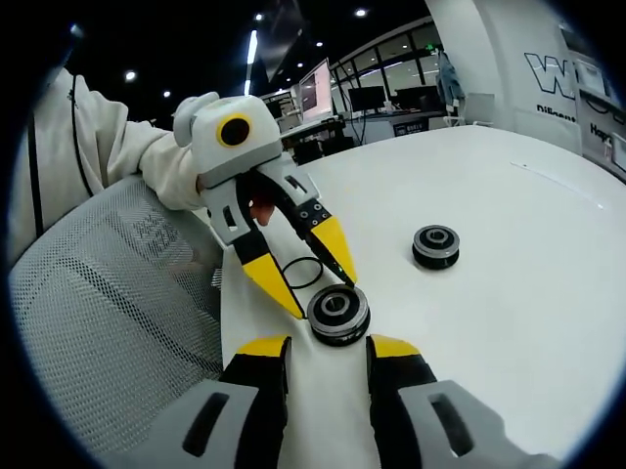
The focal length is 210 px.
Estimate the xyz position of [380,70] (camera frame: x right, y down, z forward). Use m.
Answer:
(1.211, -3.568, 3.150)

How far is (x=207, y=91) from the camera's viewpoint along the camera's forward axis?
10.439 ft

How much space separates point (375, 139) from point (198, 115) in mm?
2354

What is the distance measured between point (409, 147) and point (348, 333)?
0.55m

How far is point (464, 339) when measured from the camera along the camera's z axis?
9.8 cm

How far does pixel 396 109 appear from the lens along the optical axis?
209.9 centimetres

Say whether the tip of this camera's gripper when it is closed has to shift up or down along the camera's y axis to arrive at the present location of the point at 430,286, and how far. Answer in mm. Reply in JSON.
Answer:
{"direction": "up", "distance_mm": 26}

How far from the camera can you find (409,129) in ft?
6.07

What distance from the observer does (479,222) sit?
0.18m

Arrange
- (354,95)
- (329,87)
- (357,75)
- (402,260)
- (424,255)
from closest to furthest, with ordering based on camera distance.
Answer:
(424,255) → (402,260) → (329,87) → (354,95) → (357,75)

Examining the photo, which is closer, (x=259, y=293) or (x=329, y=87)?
(x=259, y=293)

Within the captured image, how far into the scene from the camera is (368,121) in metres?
2.02

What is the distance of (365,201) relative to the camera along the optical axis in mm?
287

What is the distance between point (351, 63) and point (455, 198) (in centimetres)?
535.3

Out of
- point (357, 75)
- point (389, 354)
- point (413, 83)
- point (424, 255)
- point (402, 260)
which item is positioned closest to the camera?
point (389, 354)

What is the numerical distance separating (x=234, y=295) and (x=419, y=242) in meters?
0.18

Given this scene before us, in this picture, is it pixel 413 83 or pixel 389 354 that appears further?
pixel 413 83

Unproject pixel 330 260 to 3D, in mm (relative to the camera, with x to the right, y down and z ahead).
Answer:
(5, 14, 143)

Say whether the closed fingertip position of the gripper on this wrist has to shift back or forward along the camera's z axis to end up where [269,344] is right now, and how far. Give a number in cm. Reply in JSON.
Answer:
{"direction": "back", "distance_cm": 3.0}

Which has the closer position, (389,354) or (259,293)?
(389,354)

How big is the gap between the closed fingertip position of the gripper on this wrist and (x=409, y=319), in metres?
0.06

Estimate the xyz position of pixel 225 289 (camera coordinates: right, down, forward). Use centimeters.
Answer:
(-10.7, 5.5, 20.7)

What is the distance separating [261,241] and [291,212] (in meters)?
0.03

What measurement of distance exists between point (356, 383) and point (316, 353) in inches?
1.40

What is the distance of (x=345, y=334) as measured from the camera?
0.389 ft

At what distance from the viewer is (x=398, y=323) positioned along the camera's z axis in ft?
0.41

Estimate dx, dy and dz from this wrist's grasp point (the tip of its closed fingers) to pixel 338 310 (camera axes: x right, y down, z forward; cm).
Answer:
(0.7, -1.6, 0.3)
